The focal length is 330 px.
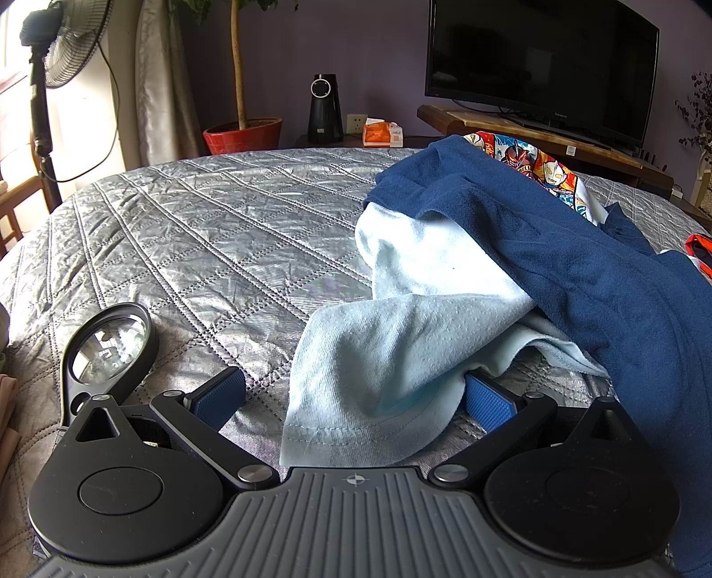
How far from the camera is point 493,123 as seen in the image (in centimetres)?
87.0

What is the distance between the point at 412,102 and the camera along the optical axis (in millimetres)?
1180

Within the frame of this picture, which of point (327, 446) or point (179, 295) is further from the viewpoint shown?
point (179, 295)

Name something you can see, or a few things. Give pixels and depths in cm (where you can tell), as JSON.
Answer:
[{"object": "small round mirror", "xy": [110, 345]}, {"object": "cartoon-print garment", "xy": [534, 164], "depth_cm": 30.3}, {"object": "pale blue garment", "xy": [378, 355], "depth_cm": 12.2}, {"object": "dark blue garment", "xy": [578, 266], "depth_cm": 14.7}]

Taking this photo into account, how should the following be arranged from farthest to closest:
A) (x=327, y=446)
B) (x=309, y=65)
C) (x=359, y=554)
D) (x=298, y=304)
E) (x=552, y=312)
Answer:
(x=309, y=65), (x=298, y=304), (x=552, y=312), (x=327, y=446), (x=359, y=554)

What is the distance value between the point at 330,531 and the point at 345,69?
4.619 ft

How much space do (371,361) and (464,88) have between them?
113.5 centimetres

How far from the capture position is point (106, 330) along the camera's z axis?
17.3 centimetres

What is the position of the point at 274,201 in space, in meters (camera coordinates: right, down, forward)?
(-0.084, -0.103, 0.331)

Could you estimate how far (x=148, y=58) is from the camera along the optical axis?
69.0 centimetres

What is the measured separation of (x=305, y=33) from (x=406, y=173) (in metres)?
1.174

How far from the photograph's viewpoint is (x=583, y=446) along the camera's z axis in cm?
6.0

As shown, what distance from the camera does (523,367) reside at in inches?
6.39

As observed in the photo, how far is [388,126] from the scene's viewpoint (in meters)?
0.993

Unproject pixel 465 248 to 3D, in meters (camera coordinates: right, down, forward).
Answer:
(0.064, -0.030, 0.184)

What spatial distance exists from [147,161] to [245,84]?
1.620 feet

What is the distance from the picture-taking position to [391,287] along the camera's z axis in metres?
0.192
